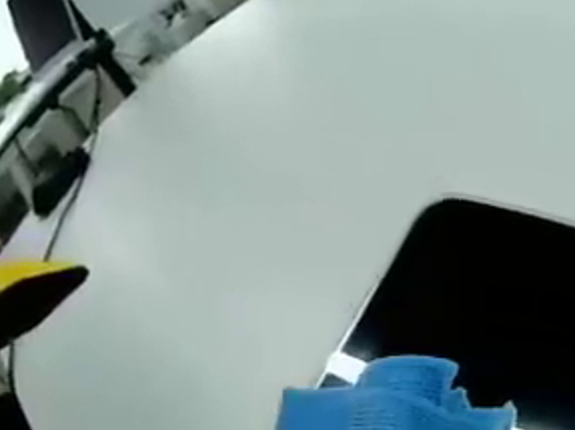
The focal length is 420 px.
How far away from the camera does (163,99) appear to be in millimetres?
515

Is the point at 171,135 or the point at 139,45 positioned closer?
the point at 171,135

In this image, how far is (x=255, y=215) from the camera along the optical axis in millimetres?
253

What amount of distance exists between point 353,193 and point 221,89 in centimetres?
26.1

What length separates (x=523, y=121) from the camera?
0.210m

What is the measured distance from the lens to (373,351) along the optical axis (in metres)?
0.153

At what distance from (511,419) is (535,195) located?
0.374 ft

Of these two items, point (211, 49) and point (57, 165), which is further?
point (211, 49)

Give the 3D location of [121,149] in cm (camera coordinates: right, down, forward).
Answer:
(-19.4, -8.4, 46.5)

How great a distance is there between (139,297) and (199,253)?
50 mm

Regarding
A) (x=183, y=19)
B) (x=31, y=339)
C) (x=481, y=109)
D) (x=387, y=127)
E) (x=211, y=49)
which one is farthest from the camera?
(x=183, y=19)

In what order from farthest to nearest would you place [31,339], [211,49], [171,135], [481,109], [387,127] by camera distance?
[211,49] → [171,135] → [31,339] → [387,127] → [481,109]

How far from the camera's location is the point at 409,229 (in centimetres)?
18.5

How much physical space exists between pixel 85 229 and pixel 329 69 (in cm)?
26.2

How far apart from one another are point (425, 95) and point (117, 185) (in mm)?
293

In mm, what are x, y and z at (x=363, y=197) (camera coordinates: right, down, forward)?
(39, -10, 221)

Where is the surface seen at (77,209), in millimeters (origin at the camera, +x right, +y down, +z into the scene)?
(-229, -19, 423)

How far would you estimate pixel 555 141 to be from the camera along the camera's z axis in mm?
190

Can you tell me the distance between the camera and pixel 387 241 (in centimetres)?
19.3

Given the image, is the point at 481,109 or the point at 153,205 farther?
the point at 153,205

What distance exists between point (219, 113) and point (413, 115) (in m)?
0.196

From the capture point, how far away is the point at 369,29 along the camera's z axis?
1.255 feet

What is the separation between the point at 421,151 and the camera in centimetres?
22.6
